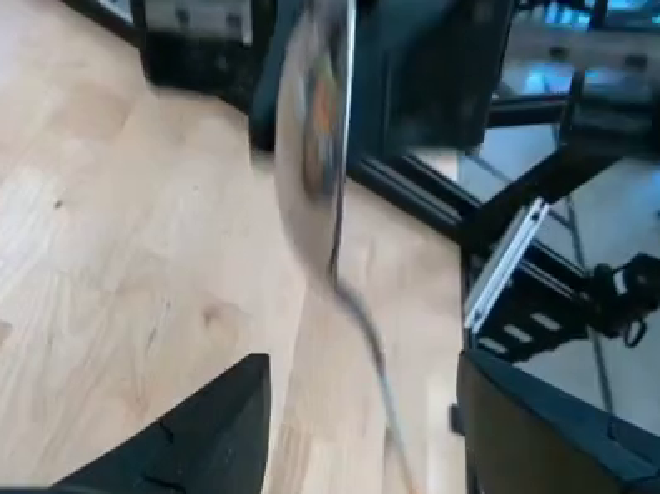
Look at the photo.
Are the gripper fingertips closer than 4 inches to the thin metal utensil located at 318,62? Yes
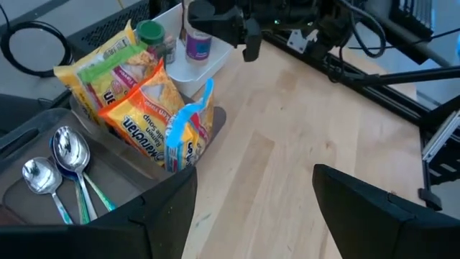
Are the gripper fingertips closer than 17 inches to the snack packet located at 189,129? Yes
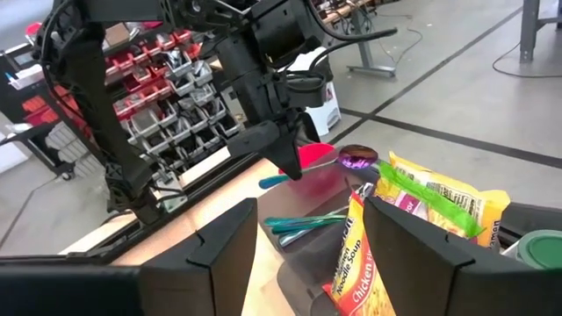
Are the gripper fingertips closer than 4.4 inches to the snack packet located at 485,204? No
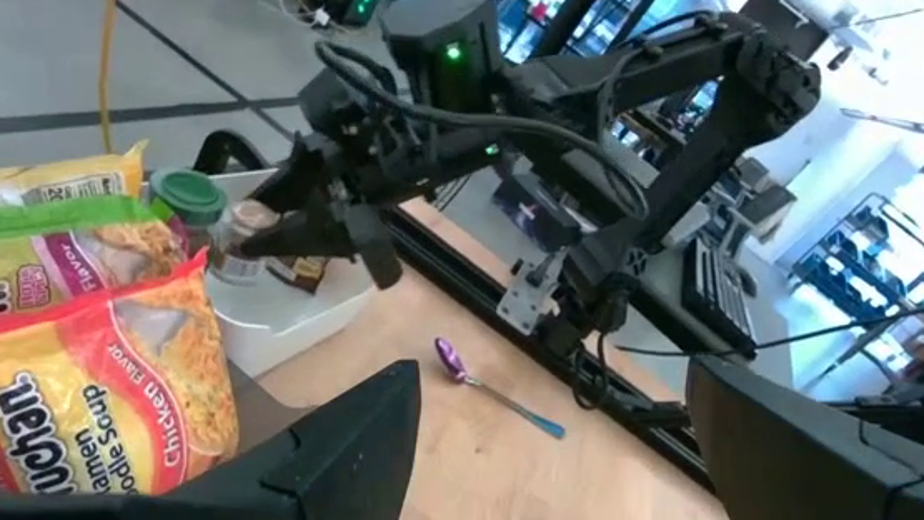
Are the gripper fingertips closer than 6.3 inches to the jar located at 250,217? No
